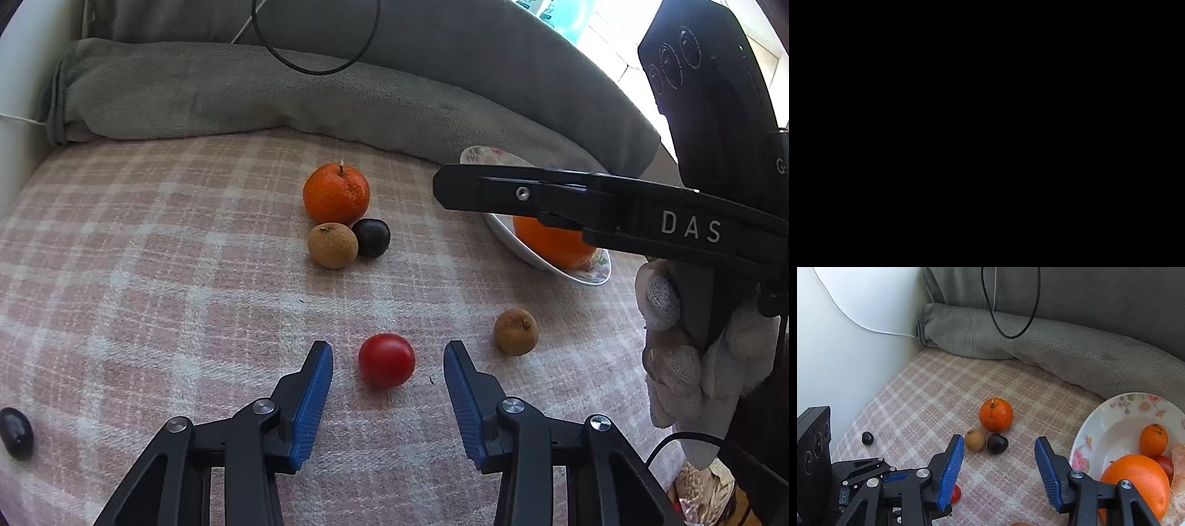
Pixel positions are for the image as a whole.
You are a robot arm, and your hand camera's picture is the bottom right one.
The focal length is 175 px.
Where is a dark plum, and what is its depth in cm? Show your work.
Location: (997, 443)
Endpoints: (987, 439), (1005, 450)
Size in the image = sqrt((1005 - 987)**2 + (450 - 439)**2) = 21 px
True size ~ 2.3 cm
Distance from the camera = focal length * true size / size in the image = 175 * 2.3 / 21 = 19.2 cm
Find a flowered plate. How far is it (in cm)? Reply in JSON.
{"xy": [1090, 432], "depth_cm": 15.4}
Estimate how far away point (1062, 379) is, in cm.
23.3
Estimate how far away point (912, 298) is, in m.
0.34
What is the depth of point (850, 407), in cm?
29.9
